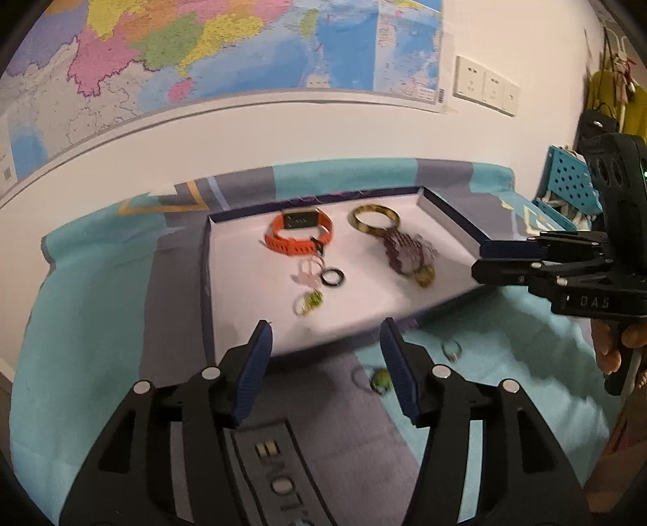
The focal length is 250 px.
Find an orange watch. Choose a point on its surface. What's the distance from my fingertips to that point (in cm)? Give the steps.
Where the fingertips would meet: pixel (324, 326), depth: about 13.1 cm
Orange watch: pixel (297, 218), depth: about 28.0 cm
Forward = object depth - fingertip depth = 28.0 - 13.1 = 14.9 cm
Right of the fingertips: about -3.1 cm
Down from the fingertips: about -8.4 cm
Distance = sqrt(forward^2 + right^2 + down^2) = sqrt(14.9^2 + (-3.1)^2 + (-8.4)^2) = 17.4 cm
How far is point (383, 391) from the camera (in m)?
0.154
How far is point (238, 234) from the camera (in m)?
0.277
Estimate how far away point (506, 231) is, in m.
0.320
